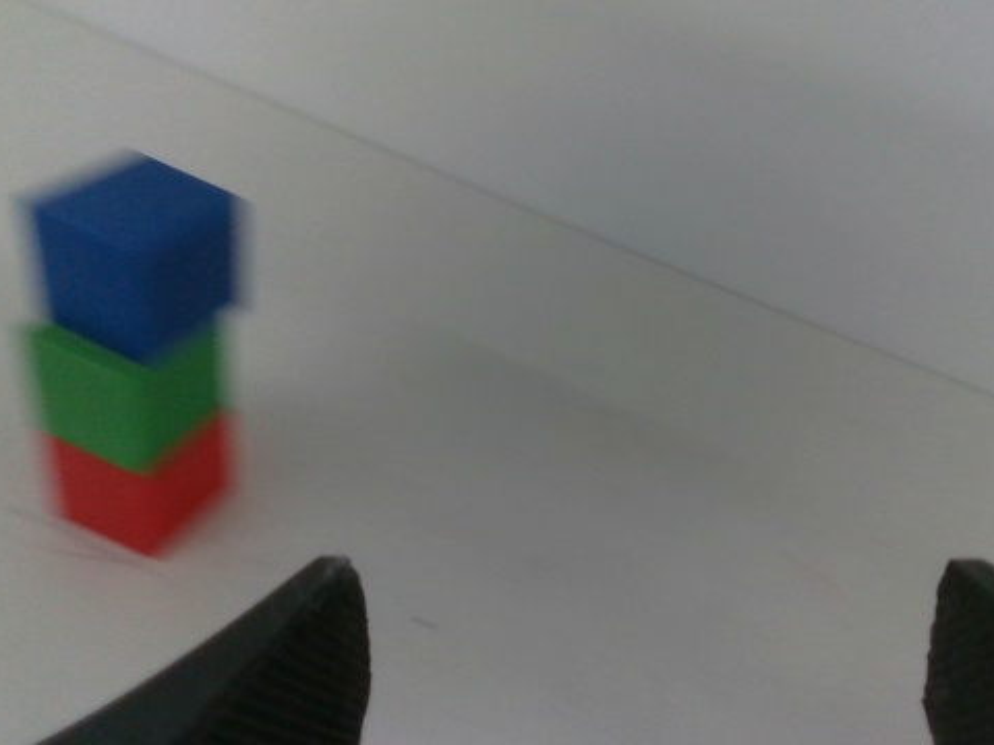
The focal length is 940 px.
Determine if the end effector, advanced 0.1m along its pointing direction, would still be short of the blue cube at (137, 226).
(A) No
(B) Yes
=> (B) Yes
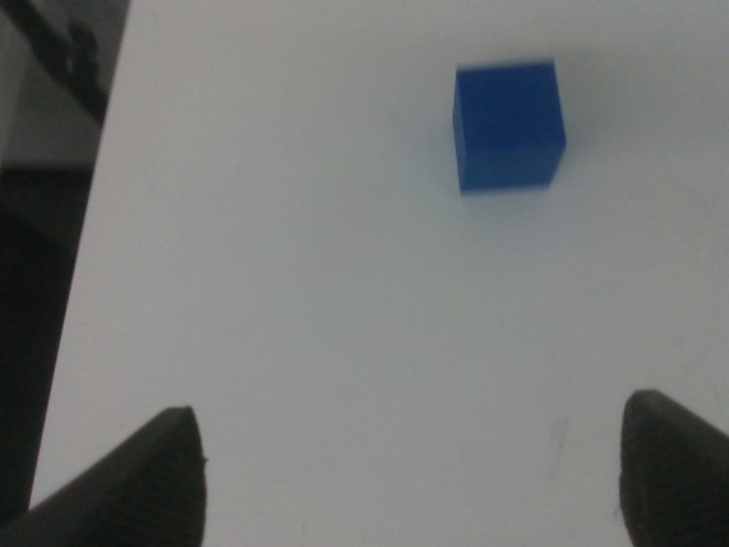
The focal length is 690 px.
Determine if the end effector, advanced 0.1m along its pointing direction, would still be short of the blue cube at (509, 128).
(A) No
(B) Yes
=> (B) Yes
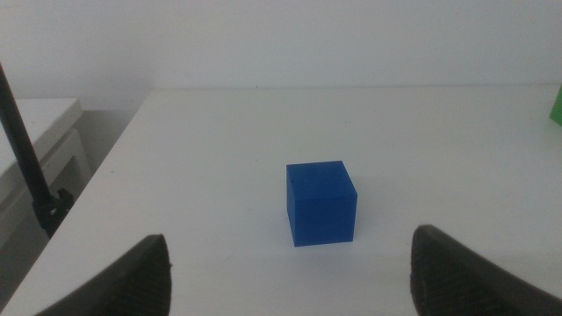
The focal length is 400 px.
Determine if the end effector, advanced 0.1m along its pointing direction, would still be short of the blue cube at (320, 190).
(A) No
(B) Yes
=> (B) Yes
